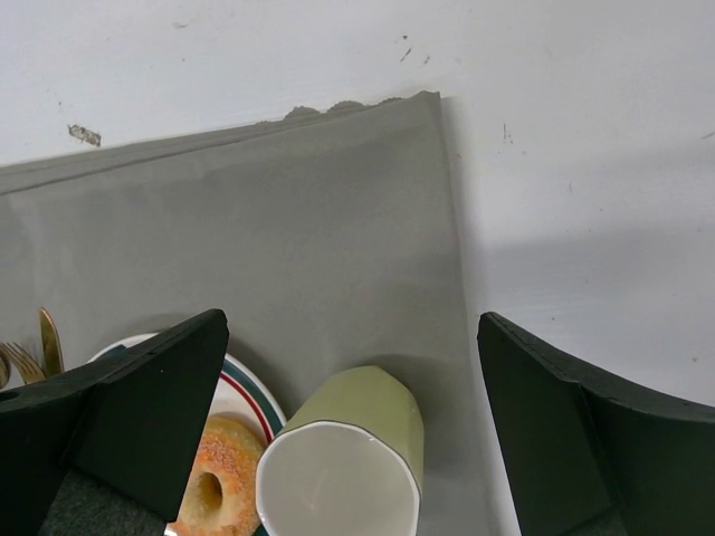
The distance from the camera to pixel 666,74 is 10 in.
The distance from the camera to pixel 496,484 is 12 in.
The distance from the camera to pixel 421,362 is 12 in.
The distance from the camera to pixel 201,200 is 12 in.
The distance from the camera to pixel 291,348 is 13 in.
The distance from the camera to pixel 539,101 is 11 in.
